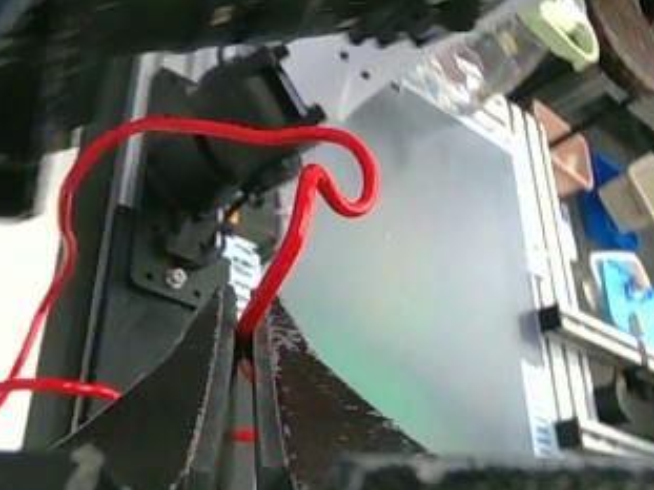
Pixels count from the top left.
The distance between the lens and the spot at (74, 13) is 8.1 inches.
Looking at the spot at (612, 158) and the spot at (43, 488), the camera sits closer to the spot at (43, 488).
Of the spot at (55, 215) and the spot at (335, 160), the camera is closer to the spot at (55, 215).
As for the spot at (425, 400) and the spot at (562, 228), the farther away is the spot at (562, 228).
